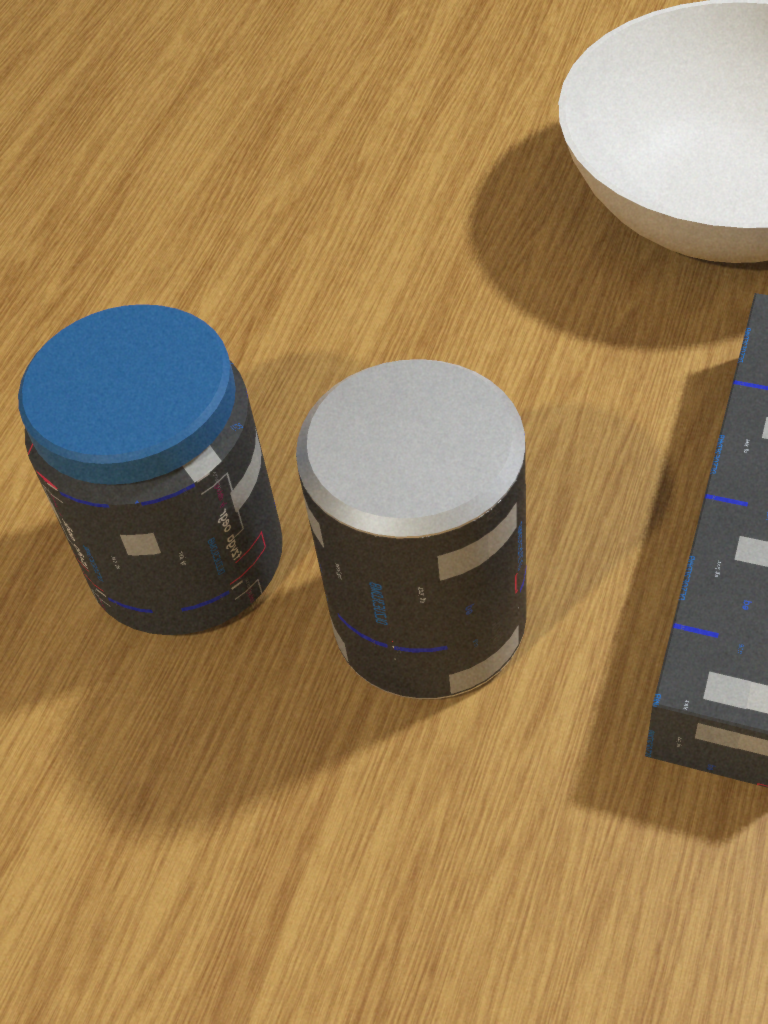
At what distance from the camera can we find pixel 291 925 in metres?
0.45

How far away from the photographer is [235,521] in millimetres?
486

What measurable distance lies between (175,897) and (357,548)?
140mm

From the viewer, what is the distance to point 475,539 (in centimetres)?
42.4

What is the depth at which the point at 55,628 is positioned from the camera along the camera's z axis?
53.3cm

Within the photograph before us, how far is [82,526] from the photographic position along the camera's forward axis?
47.1cm

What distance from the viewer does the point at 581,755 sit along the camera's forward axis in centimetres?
48.0

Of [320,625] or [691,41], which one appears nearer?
[320,625]

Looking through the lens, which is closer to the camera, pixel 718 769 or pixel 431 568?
pixel 431 568

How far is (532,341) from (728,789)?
0.23m

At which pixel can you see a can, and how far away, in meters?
(419, 524), 0.413 meters

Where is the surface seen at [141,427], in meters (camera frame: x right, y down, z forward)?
(-0.080, -0.028, 0.446)

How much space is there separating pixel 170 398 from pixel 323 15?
402mm

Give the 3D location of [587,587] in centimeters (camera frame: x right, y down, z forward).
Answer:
(7.9, 2.9, 52.2)

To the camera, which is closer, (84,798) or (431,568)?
(431,568)

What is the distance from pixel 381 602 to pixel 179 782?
108mm

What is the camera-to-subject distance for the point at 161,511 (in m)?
0.46

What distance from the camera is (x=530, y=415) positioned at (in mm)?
577
